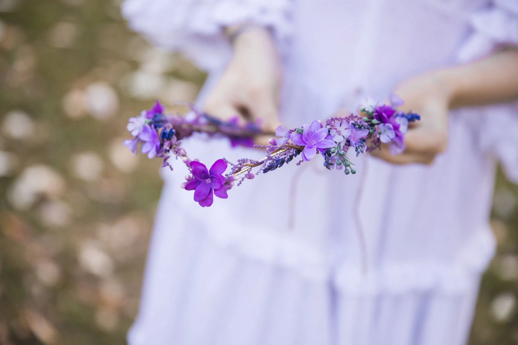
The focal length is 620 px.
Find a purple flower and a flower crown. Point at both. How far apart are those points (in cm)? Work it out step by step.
Purple flower: pixel (207, 182), depth ~ 38.7 cm
Flower crown: pixel (277, 151), depth ~ 39.2 cm
Offset in the image plane ~ 4.8 cm
Depth offset = 39.2 - 38.7 = 0.5 cm
Total distance = sqrt(offset in the image plane**2 + depth offset**2) = sqrt(4.8**2 + 0.5**2) = 4.8 cm
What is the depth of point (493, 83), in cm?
55.8
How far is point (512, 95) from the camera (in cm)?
57.4
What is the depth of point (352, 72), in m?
0.579
